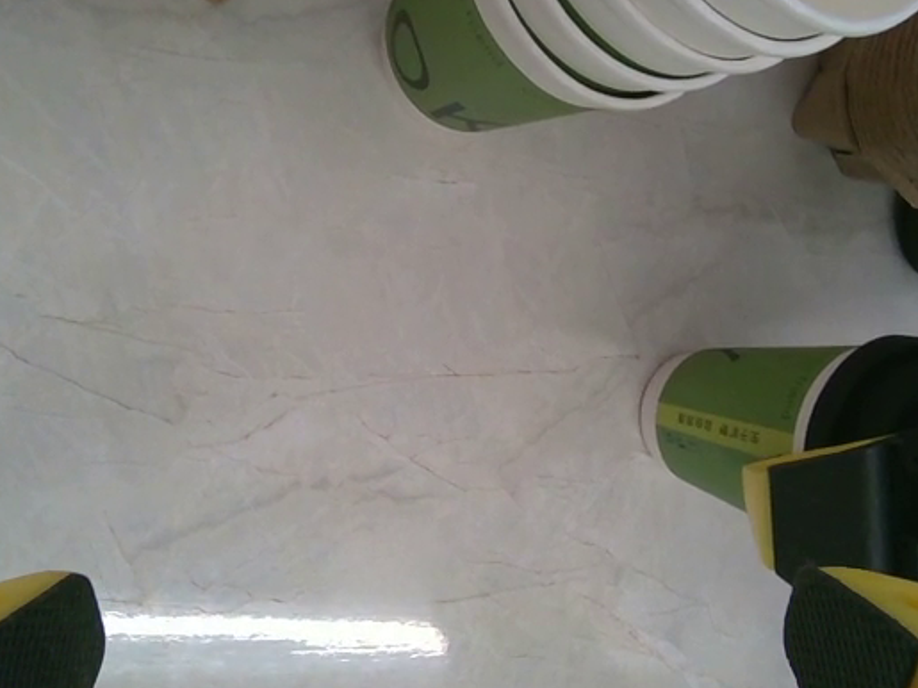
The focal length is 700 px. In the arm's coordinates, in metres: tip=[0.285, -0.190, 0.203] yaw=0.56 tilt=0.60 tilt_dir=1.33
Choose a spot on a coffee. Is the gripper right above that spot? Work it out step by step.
Coffee: at (733, 421)
Where the gripper would land: (218, 415)
Gap right in the picture ≈ 0.179 m
Gap up in the picture ≈ -0.005 m
Picture right, in the arm's axes = (cos(yaw), sin(yaw)) = (cos(0.56), sin(0.56)) = (0.847, 0.531)
Picture up, in the arm's axes = (-sin(yaw), cos(yaw)) = (-0.531, 0.847)
Move = gap right * picture right + gap up * picture up = 0.179 * (0.847, 0.531) + (-0.005) * (-0.531, 0.847) = (0.154, 0.091) m
Target = tip + move = (0.285, -0.190) + (0.154, 0.091) = (0.439, -0.099) m
Distance to move = sqrt(0.154^2 + 0.091^2) = 0.179 m
Lined up (within 0.02 m)? 0.179 >= 0.02, so no
